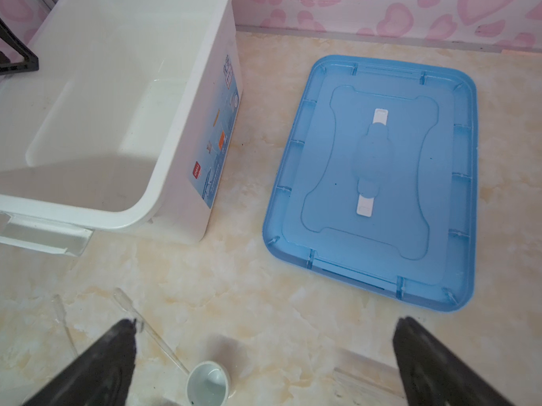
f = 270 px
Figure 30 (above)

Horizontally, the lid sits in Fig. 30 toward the right.
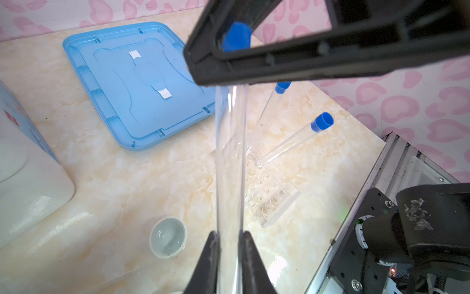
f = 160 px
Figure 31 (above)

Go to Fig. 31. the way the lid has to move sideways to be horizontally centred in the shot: right.
